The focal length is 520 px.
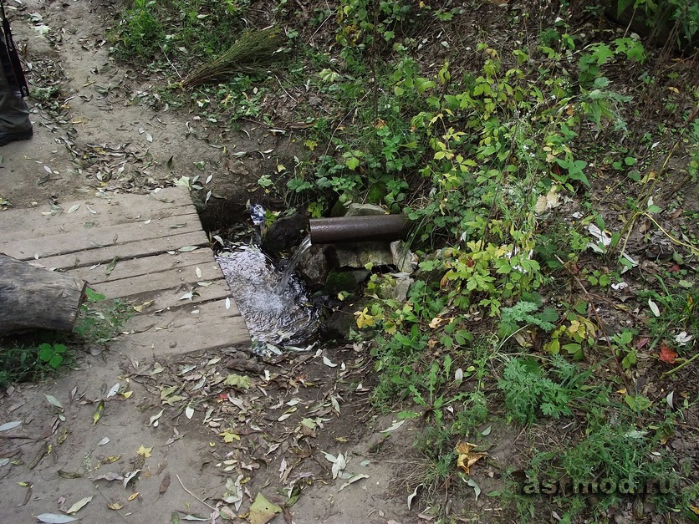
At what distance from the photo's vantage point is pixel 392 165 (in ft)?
16.3

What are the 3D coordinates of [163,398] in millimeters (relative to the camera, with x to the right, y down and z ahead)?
(-1229, 900, 3434)

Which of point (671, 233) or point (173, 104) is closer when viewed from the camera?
point (671, 233)

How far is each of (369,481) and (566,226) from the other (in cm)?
228

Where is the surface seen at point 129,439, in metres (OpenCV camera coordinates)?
(-1.33, 1.07, 3.15)

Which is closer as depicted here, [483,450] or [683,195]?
[483,450]

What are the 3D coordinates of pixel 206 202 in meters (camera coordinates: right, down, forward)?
(-1.52, -0.63, 5.54)

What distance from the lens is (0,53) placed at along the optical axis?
489 centimetres

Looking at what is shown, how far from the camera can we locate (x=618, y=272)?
136 inches

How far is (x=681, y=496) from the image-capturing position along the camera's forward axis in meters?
2.53

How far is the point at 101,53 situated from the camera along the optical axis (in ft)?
22.2

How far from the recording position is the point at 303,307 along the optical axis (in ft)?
16.9

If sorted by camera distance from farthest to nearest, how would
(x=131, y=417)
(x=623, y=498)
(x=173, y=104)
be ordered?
(x=173, y=104)
(x=131, y=417)
(x=623, y=498)

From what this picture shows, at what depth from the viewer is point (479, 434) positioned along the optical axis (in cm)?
301

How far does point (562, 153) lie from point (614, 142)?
47 cm

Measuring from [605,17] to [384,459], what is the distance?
450 centimetres

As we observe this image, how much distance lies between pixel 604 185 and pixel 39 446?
427 centimetres

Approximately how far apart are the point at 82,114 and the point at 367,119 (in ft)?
10.8

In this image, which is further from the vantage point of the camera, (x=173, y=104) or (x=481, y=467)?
(x=173, y=104)

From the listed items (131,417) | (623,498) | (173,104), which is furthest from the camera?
(173,104)

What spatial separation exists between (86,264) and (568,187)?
3.82 metres

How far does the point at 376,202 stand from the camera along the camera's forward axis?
5.15m

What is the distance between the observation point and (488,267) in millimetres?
3699
